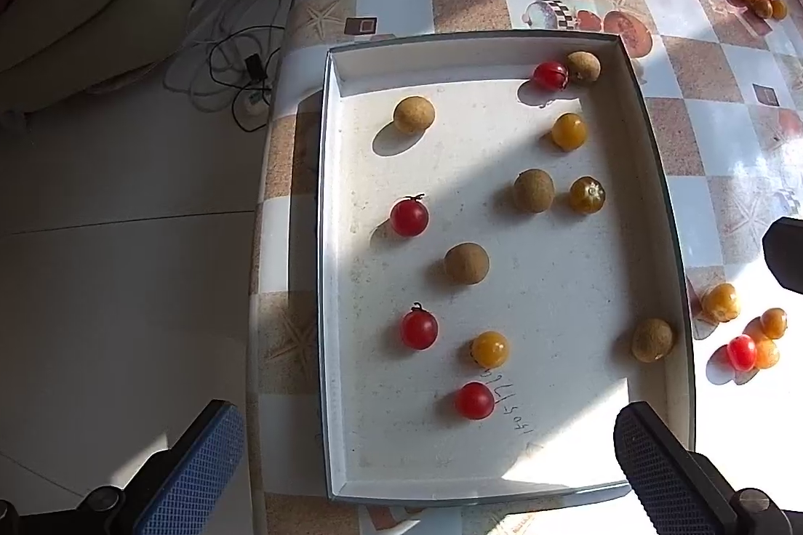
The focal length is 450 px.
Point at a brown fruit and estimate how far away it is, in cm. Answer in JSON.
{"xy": [466, 262], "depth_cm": 25.4}
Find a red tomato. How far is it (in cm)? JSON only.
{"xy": [474, 400], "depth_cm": 24.1}
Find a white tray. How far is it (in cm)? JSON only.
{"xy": [567, 288], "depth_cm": 26.6}
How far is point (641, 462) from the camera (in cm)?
9.0
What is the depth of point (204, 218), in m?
0.941
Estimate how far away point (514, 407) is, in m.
0.254
